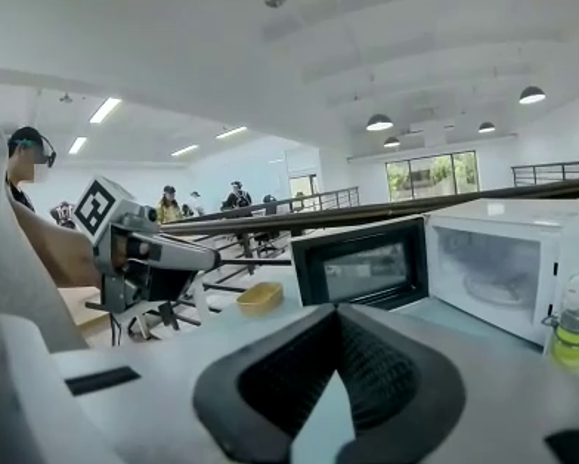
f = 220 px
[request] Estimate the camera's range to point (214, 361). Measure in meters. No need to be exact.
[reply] around 0.07 meters
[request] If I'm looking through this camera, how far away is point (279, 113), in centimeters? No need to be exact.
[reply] around 348 centimeters
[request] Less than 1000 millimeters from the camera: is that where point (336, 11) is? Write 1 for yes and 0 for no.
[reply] 0
